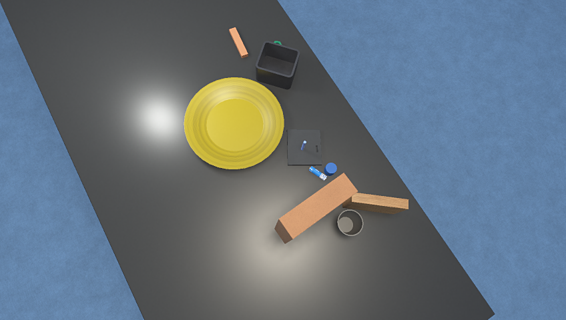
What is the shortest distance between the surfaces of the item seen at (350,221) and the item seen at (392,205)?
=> ~0.011 m
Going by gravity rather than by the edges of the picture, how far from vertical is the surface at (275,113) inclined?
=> ~68 deg
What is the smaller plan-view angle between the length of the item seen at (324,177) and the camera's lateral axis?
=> ~35 deg
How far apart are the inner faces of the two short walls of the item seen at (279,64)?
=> ~0.095 m
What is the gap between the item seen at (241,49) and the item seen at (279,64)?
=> ~0.043 m
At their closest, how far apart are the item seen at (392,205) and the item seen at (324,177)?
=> ~0.068 m
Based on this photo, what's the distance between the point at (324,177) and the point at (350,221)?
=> ~0.135 m
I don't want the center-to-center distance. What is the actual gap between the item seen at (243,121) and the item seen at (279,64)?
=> ~0.016 m
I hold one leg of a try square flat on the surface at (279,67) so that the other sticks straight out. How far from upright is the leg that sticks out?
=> ~0 deg
